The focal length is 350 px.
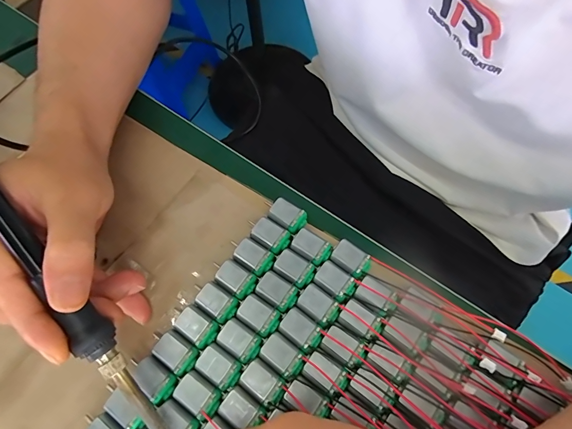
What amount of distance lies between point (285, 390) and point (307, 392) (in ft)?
0.044

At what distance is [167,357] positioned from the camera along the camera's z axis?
0.704ft

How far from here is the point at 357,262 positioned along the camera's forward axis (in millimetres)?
235

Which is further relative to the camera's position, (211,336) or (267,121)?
(267,121)

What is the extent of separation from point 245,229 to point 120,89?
0.150m

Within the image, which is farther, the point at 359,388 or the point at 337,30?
the point at 337,30

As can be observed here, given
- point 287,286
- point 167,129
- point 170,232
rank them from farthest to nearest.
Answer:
1. point 167,129
2. point 170,232
3. point 287,286

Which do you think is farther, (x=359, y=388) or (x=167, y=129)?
(x=167, y=129)

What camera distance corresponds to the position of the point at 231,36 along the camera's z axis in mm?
1020

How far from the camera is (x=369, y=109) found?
0.311 metres

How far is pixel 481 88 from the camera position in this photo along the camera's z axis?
24.2 centimetres

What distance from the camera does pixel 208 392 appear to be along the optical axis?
0.207 m

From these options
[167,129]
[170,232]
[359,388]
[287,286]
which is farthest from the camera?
[167,129]

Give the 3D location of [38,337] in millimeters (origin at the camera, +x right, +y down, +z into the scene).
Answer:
(-119, 59, 168)

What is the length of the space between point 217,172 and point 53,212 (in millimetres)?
126

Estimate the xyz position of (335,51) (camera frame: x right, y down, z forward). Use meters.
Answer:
(0.040, -0.132, 0.281)

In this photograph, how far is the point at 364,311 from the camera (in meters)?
0.223

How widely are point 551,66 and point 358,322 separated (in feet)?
0.626

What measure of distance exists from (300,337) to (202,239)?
0.102 m

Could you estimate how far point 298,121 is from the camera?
17.27 inches

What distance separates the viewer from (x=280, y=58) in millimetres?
1170

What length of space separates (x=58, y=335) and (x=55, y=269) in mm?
34

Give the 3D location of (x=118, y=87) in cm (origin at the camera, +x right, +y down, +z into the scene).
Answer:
(-13.2, -10.0, 27.4)
